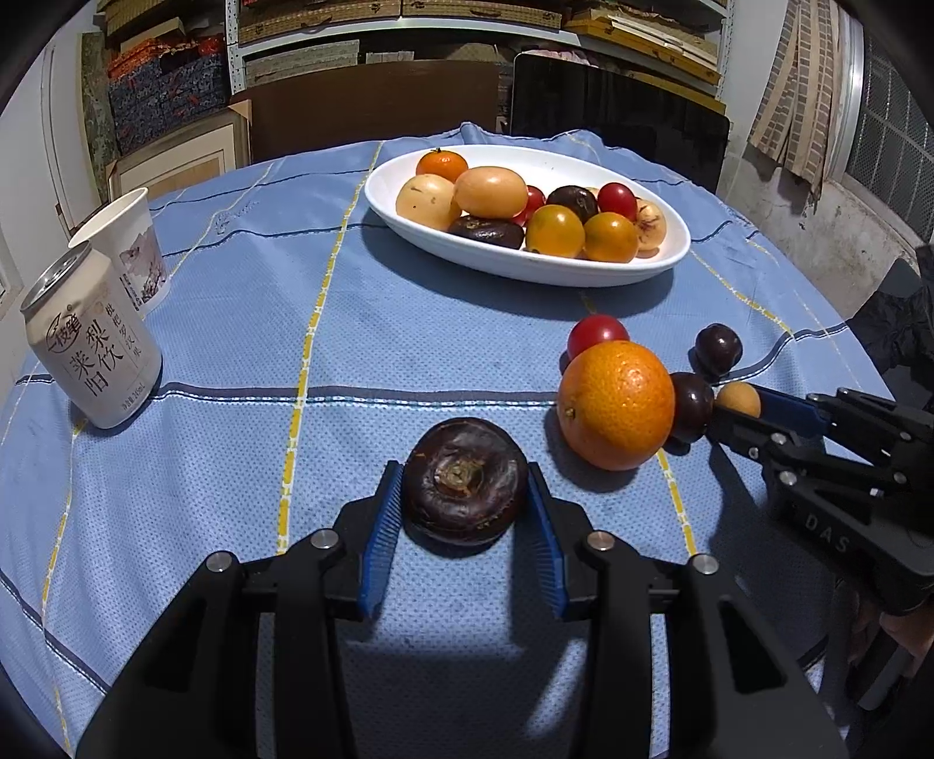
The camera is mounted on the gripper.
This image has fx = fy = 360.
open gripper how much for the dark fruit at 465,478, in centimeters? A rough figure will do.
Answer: Looks like 4 centimeters.
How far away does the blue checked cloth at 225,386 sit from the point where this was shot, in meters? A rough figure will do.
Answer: It's roughly 0.15 meters from the lens.
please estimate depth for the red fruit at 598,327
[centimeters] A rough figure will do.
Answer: Around 15 centimeters.
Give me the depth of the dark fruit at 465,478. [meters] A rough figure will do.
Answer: Approximately 0.11 meters.
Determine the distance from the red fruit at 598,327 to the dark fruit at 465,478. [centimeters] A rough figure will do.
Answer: roughly 9 centimeters
